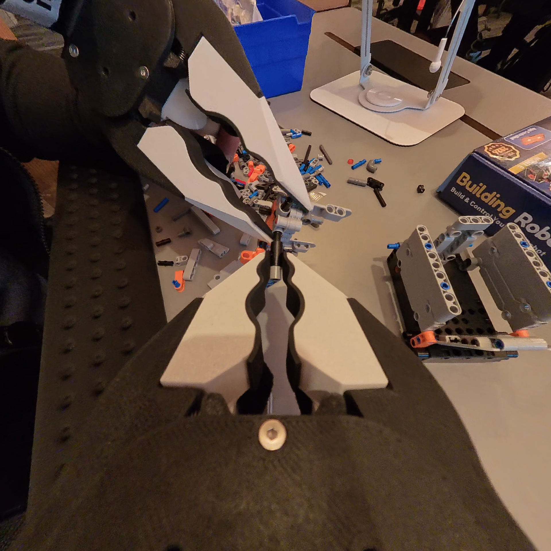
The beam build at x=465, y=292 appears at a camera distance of 198 mm.
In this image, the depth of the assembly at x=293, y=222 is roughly 142 mm.
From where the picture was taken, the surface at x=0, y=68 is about 229 mm away.
